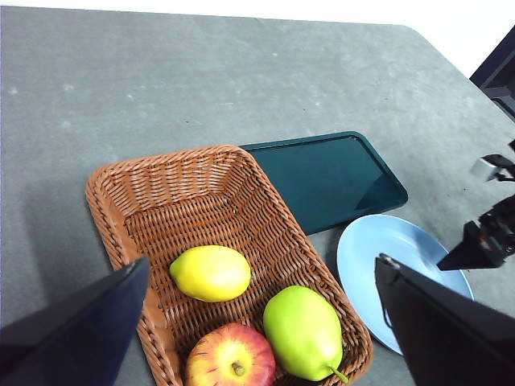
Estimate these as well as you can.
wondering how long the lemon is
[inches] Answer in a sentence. The actual length of the lemon is close to 3.2 inches.
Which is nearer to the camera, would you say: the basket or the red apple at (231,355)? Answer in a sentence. Of the two, the basket and the red apple at (231,355), the one nearest the camera is the red apple.
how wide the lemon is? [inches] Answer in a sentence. The lemon has a width of 2.1 inches.
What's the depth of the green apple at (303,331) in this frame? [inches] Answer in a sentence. From the lens, the green apple at (303,331) is about 12.7 inches away.
